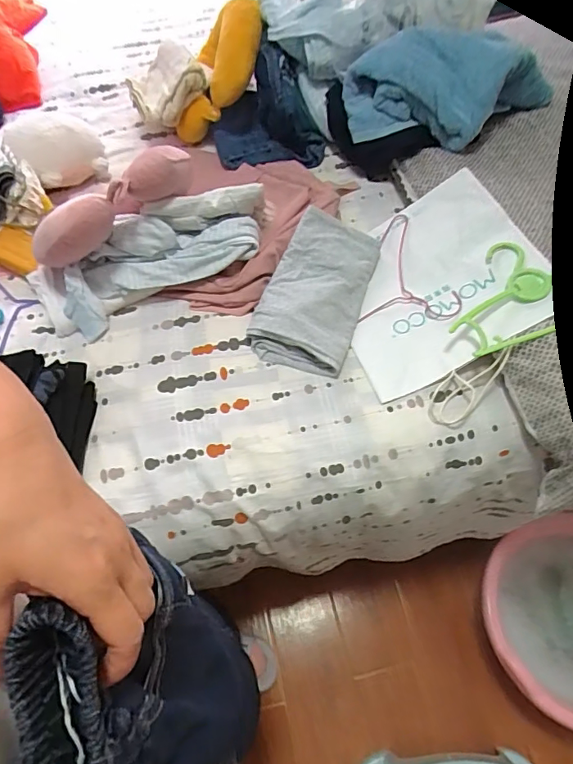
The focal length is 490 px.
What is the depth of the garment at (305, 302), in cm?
78.7
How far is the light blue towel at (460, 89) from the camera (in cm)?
94.7
